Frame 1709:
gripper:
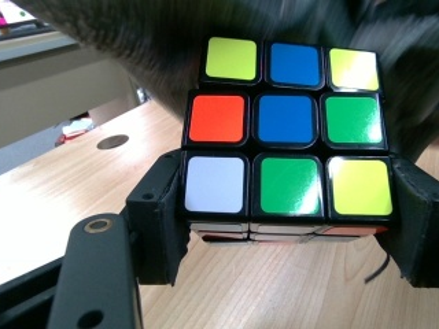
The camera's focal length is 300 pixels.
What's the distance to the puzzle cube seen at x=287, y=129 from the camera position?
8.9 cm

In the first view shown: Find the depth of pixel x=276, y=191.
8.1 cm

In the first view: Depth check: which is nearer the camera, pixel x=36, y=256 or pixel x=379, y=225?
pixel x=379, y=225

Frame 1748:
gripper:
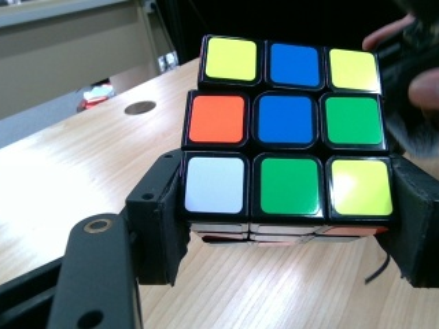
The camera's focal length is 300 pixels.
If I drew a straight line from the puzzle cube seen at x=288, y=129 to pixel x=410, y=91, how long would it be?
14.1 cm

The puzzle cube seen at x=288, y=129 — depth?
8.9 cm

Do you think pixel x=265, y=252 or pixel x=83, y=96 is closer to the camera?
pixel x=265, y=252

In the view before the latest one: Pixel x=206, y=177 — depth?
8.5 cm

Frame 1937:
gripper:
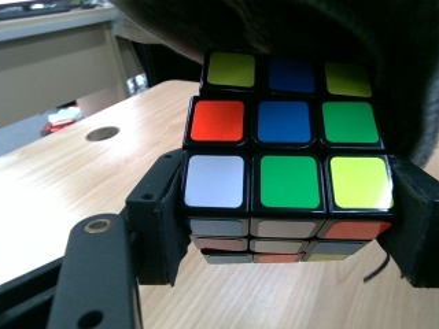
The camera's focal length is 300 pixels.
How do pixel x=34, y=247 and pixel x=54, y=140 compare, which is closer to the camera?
pixel x=34, y=247

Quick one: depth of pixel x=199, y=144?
8.8 cm

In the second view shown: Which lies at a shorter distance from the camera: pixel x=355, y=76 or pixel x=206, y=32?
pixel x=355, y=76

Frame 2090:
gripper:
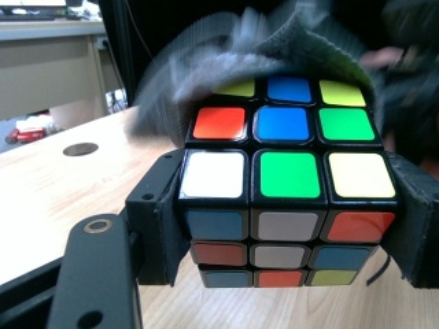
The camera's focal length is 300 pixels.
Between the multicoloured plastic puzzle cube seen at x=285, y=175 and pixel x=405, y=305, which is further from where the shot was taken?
pixel x=405, y=305

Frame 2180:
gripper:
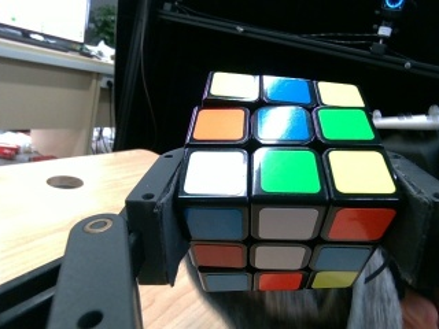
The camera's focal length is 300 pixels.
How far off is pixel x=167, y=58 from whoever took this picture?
147.3 cm

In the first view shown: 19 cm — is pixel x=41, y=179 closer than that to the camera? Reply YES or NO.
NO

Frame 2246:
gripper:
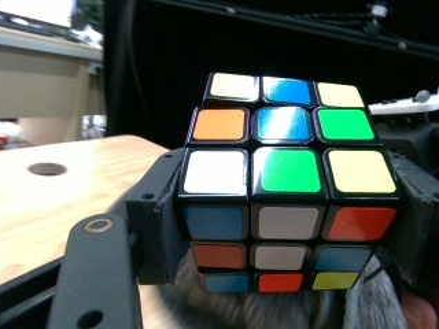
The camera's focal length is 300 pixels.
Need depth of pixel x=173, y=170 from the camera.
8.8 cm

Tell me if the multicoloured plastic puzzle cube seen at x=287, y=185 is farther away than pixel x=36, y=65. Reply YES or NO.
NO

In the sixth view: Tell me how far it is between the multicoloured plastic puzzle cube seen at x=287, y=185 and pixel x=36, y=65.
183.3 cm

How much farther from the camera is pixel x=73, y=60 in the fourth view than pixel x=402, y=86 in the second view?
150.6 cm

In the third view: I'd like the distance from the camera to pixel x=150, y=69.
149.6 cm

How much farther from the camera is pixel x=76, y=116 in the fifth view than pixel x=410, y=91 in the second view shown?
162.4 cm

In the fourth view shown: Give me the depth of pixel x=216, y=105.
10.1 cm

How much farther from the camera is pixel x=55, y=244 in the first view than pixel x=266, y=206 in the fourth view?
22.0 cm

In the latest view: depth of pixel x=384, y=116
16.7 cm

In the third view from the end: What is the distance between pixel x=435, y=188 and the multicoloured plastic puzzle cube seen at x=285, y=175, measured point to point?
3.7 cm

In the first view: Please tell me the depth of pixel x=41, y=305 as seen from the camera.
6.4 cm

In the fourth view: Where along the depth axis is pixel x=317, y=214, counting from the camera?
7.7 cm

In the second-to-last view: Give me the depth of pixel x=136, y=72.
146.4 cm

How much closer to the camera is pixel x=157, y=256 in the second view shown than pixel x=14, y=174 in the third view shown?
32.1 cm

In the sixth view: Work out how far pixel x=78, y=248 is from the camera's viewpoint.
6.5 cm

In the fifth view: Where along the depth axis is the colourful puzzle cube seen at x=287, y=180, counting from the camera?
7.8 cm

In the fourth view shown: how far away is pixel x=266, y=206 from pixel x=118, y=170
36.7 cm

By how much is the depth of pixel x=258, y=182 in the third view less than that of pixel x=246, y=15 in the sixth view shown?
107.7 cm

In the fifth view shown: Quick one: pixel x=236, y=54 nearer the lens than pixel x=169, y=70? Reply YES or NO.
YES

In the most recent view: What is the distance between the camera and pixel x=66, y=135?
185.1 cm

